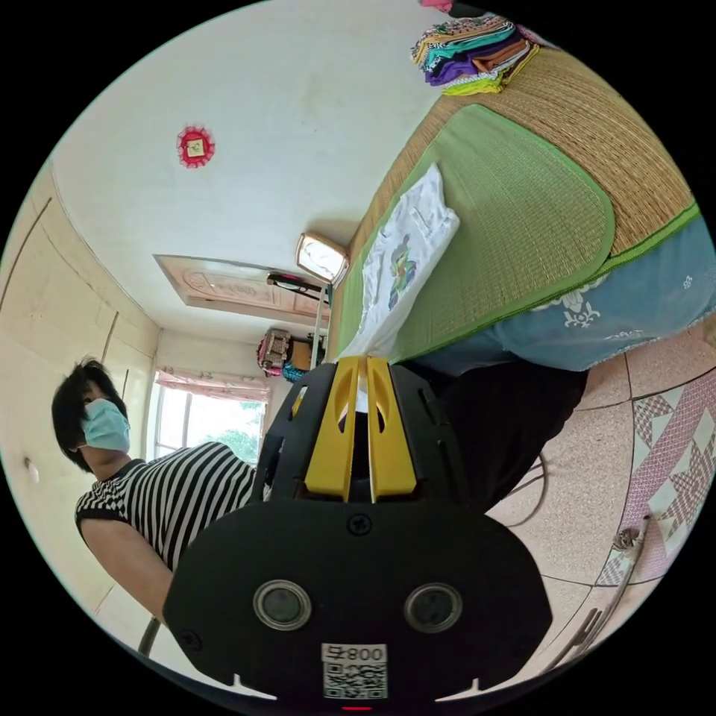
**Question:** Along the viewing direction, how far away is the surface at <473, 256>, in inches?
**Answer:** 12.8 in

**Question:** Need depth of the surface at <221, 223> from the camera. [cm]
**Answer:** 108.1 cm

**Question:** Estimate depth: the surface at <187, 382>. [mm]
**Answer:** 2865 mm

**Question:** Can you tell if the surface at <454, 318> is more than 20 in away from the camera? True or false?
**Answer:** false

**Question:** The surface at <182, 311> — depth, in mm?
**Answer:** 2299 mm

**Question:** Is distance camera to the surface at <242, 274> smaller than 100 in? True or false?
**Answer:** true

